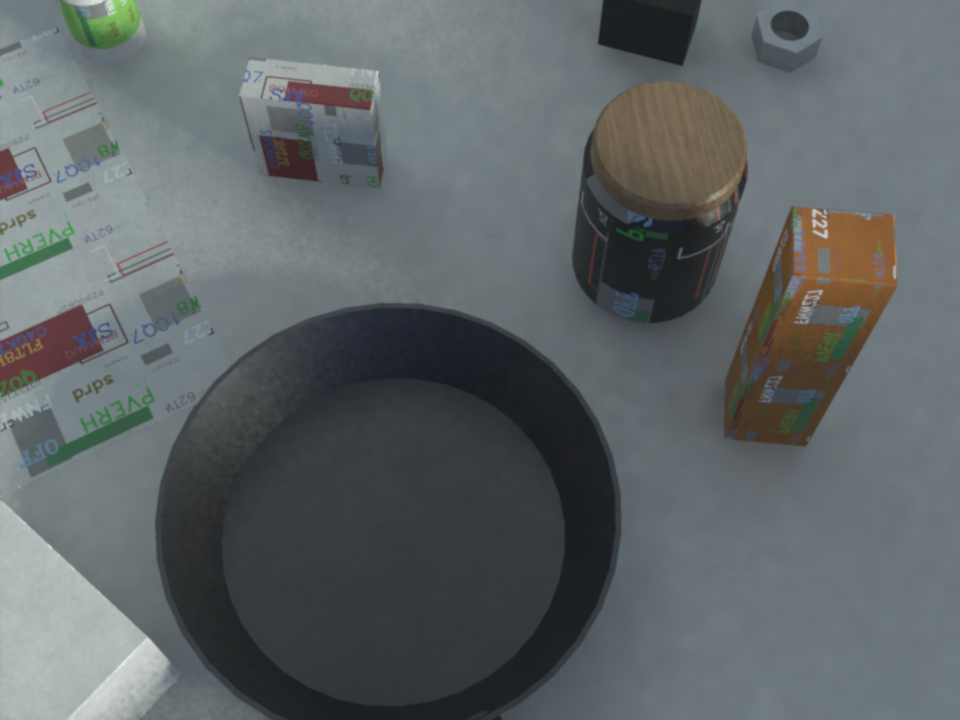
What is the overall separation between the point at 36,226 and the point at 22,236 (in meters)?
0.010

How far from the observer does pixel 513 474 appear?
2.424 ft

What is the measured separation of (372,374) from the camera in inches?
30.00

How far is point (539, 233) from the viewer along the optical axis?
2.665ft

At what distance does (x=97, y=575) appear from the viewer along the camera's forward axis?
28.26 inches

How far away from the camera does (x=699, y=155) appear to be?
68.6cm

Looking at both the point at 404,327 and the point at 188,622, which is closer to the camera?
the point at 188,622

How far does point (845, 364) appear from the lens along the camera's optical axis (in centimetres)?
65.6

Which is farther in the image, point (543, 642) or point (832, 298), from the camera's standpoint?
point (543, 642)

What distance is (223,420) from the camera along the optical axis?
2.379ft

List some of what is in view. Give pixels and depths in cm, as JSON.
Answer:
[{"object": "jar", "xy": [658, 200], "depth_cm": 67.4}, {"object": "nut", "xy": [793, 24], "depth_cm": 87.2}]

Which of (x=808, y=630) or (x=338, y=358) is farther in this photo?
(x=338, y=358)

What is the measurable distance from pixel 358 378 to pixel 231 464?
0.285 feet

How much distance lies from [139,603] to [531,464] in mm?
224

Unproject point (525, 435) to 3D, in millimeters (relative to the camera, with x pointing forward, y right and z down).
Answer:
(749, 26, 42)

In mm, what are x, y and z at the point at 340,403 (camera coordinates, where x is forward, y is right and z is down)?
(758, -79, 25)

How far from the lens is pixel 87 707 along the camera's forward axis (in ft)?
2.025

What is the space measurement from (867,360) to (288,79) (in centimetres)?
37.1
